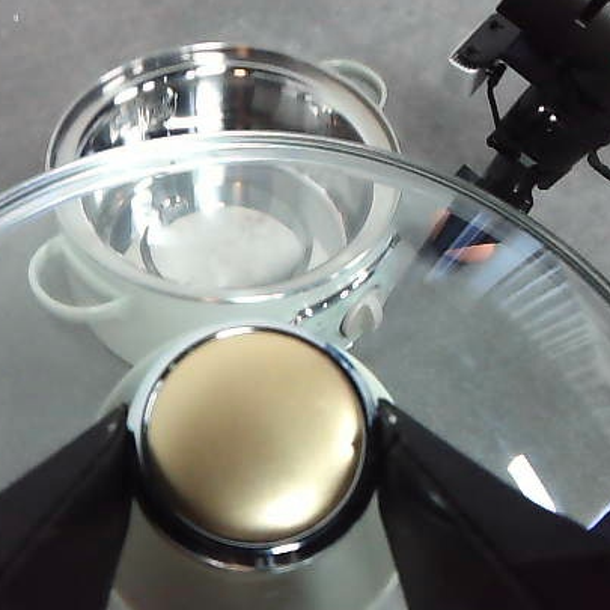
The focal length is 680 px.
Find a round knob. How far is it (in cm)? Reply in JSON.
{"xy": [258, 427], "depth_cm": 11.3}
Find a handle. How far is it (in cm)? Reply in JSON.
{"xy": [100, 311], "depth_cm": 45.4}
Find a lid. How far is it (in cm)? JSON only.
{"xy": [494, 338], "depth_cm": 54.6}
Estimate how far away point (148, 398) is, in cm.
11.9
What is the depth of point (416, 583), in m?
0.103
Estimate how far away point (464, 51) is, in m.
0.432
